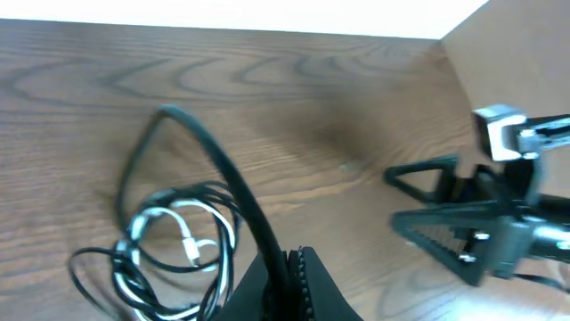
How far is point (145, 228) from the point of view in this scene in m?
0.373

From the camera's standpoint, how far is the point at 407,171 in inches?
12.50

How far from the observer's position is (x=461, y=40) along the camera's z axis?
2.735ft

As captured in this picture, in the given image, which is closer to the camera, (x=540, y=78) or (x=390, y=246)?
(x=390, y=246)

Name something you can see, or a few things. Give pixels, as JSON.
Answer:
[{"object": "black cord", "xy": [223, 174]}]

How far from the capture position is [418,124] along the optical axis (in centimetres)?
70.2

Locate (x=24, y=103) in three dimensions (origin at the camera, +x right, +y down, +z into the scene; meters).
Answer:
(-0.329, -0.071, 0.359)

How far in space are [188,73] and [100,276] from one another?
0.316 metres

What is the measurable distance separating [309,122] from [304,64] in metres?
0.134

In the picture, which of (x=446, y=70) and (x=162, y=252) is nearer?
(x=162, y=252)

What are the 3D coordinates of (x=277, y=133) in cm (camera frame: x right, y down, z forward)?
(-1.7, -4.9, 51.2)

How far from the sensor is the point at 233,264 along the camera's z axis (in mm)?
407

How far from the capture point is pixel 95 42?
422mm

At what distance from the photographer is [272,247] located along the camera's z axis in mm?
83

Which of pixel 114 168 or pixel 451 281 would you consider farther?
pixel 451 281

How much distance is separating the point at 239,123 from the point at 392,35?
0.536 m

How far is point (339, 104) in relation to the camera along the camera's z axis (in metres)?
0.605

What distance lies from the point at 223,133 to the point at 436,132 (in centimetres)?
54.5
